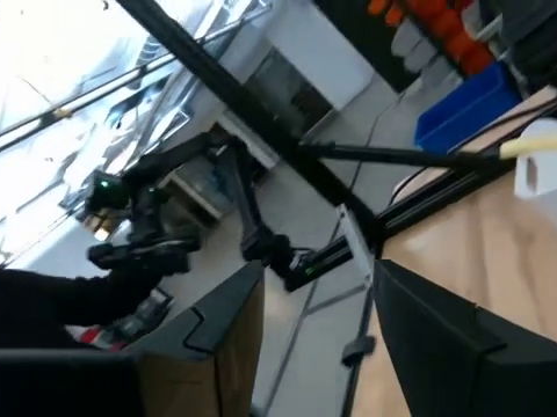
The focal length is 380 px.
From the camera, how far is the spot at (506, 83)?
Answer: 1884 mm
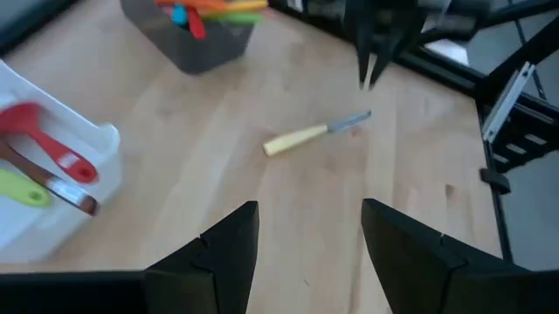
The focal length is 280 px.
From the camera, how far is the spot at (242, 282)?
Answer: 81 mm
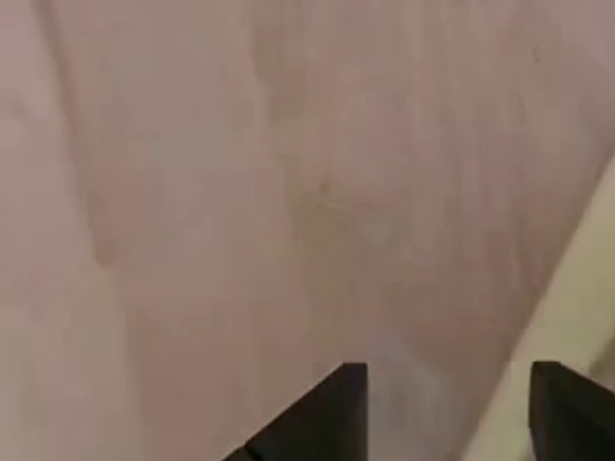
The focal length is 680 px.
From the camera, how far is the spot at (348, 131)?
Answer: 148 mm
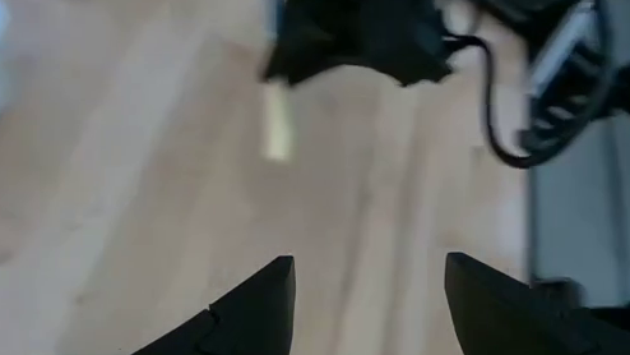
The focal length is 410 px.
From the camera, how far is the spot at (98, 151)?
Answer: 307 mm
